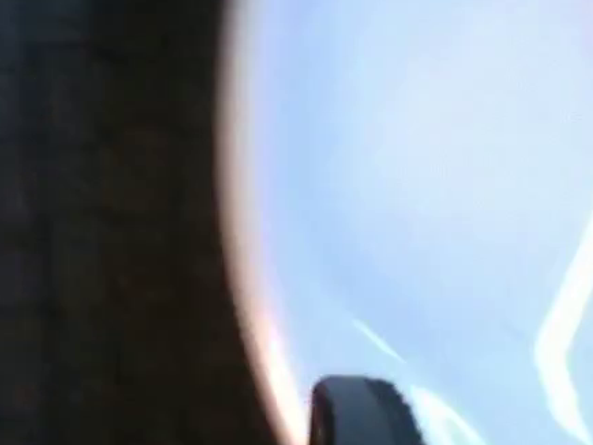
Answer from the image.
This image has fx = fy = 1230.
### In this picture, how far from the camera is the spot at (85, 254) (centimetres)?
It's about 14.9 centimetres away.

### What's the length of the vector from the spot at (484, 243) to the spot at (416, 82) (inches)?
~1.1 inches

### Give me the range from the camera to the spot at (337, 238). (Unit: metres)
It's about 0.170 metres away.

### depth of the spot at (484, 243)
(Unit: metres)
0.192 metres, roughly.

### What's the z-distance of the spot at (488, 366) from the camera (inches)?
It's roughly 7.5 inches from the lens.

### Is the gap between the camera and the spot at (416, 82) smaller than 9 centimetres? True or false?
false

